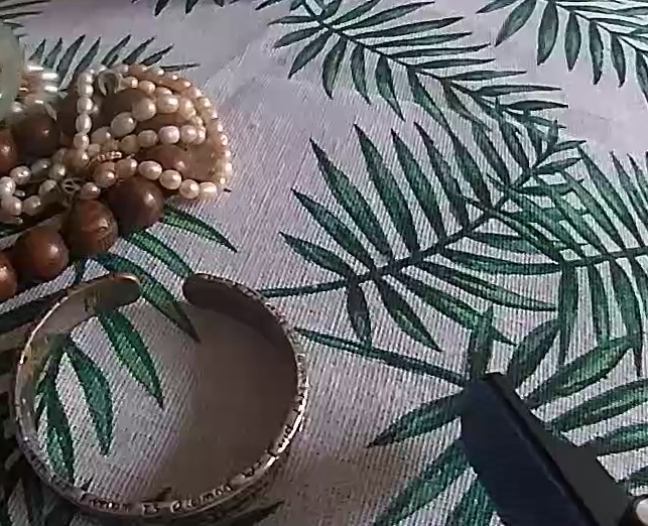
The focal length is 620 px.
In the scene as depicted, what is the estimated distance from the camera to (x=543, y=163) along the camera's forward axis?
0.18 meters

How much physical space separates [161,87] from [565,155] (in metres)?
0.13

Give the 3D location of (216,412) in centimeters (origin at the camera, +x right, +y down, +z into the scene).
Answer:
(-2.2, 3.2, 12.7)

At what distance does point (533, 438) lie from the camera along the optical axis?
9.0cm

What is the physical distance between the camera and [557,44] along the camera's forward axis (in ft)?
0.75

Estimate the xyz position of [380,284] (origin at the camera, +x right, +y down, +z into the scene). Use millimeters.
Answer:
(14, 5, 151)

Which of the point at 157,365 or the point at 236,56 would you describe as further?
the point at 236,56

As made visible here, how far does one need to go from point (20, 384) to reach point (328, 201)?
0.09 m

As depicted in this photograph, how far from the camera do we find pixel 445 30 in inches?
8.99

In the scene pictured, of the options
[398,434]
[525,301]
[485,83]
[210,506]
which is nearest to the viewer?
[210,506]

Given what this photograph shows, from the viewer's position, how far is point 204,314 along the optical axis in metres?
0.14

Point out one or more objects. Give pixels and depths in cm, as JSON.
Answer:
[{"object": "desk", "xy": [566, 154], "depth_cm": 18.6}, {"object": "wide silver cuff", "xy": [158, 406], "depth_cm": 12.6}]

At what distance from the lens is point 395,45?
0.22 meters

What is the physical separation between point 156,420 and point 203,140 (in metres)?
0.08

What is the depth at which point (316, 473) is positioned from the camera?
120mm

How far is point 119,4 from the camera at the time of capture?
0.23 m

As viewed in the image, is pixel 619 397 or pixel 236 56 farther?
pixel 236 56

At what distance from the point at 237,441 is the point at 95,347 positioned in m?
0.04
